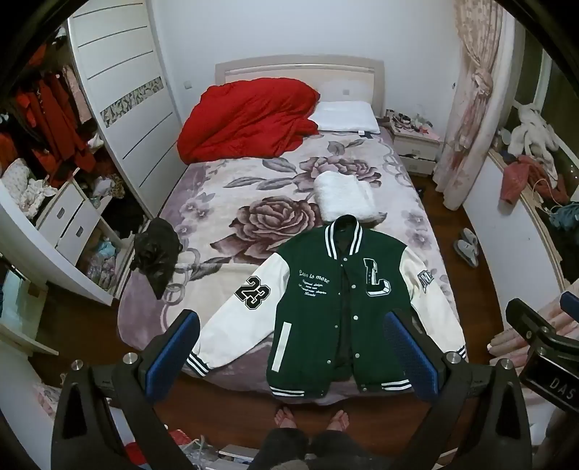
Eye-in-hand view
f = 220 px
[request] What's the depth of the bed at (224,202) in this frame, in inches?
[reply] Roughly 44.7 inches
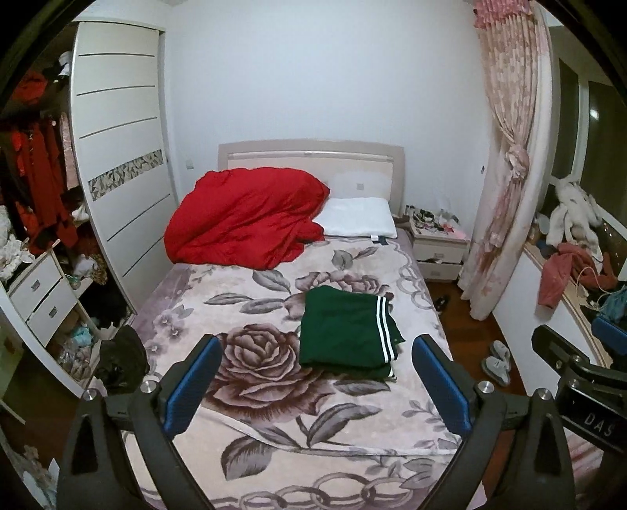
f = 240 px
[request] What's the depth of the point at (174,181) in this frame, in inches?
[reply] Roughly 71.3 inches
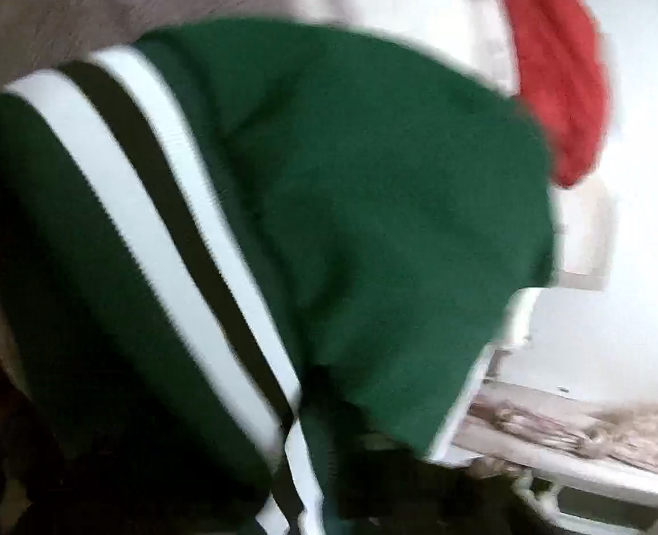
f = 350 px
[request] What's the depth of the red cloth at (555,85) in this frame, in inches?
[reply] Roughly 36.1 inches
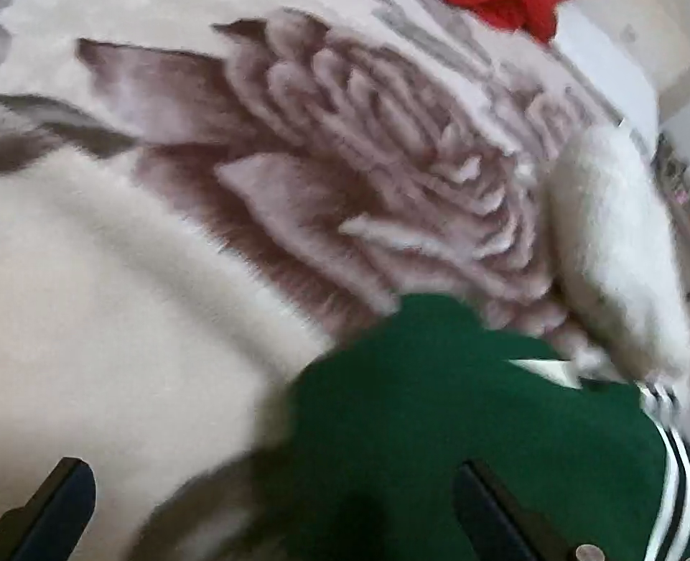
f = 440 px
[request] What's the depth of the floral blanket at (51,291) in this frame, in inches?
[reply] Roughly 8.2 inches
